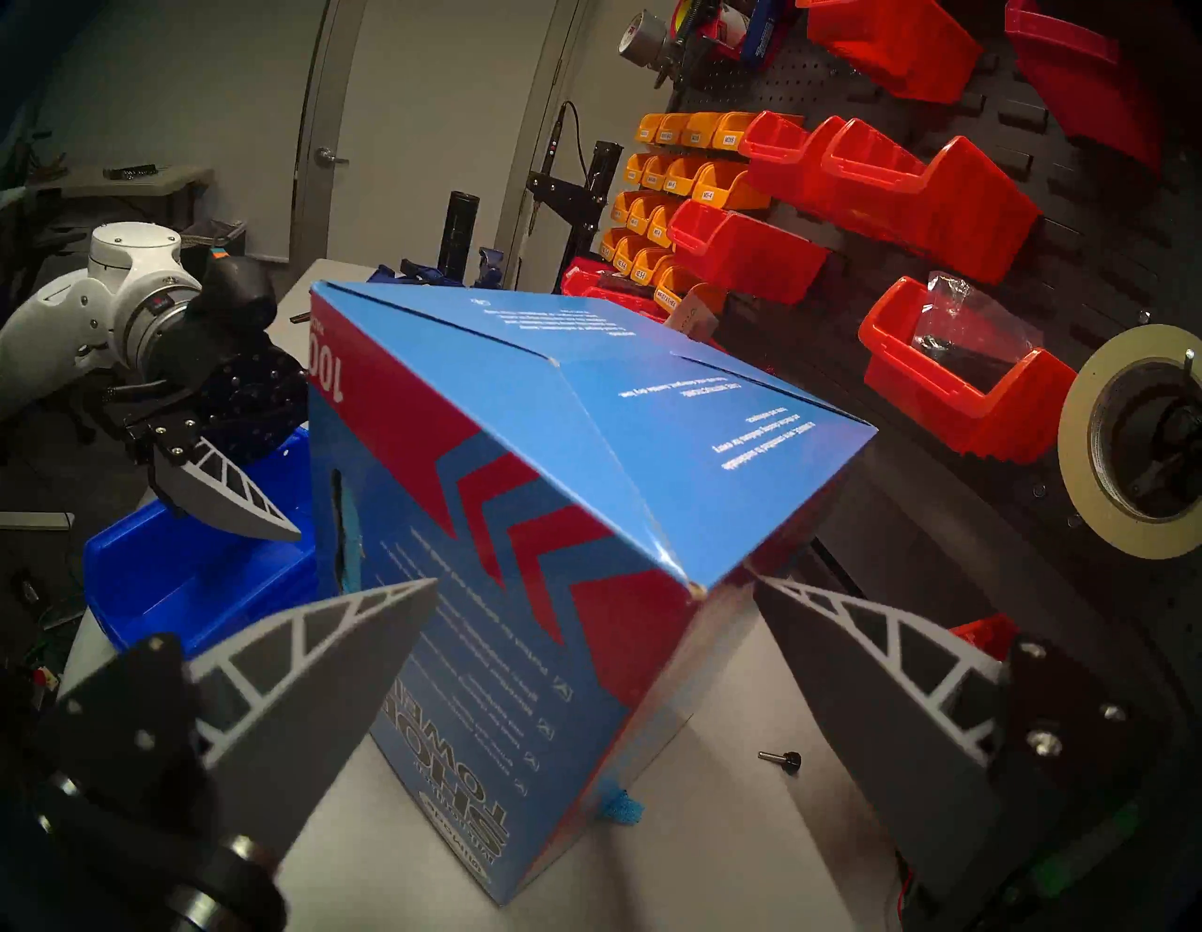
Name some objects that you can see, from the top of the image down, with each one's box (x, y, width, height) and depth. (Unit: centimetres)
- yellow plastic bin: [680, 112, 43, 36], 63.0 cm
- yellow plastic bin: [711, 112, 48, 39], 55.8 cm
- yellow plastic bin: [636, 113, 30, 31], 78.1 cm
- yellow plastic bin: [655, 113, 38, 32], 70.4 cm
- red plastic bin: [821, 120, 219, 163], 25.7 cm
- yellow plastic bin: [640, 155, 36, 36], 74.5 cm
- yellow plastic bin: [663, 156, 44, 40], 68.2 cm
- yellow plastic bin: [692, 161, 79, 49], 61.2 cm
- yellow plastic bin: [625, 194, 52, 41], 79.3 cm
- yellow plastic bin: [647, 199, 37, 49], 72.4 cm
- red plastic bin: [668, 201, 161, 103], 45.8 cm
- yellow plastic bin: [611, 233, 42, 43], 82.8 cm
- yellow plastic bin: [630, 247, 44, 40], 75.3 cm
- clear plastic bag: [911, 272, 132, 120], 26.1 cm
- red plastic bin: [859, 277, 217, 187], 22.6 cm
- blue plastic bin: [83, 428, 234, 231], 25.3 cm

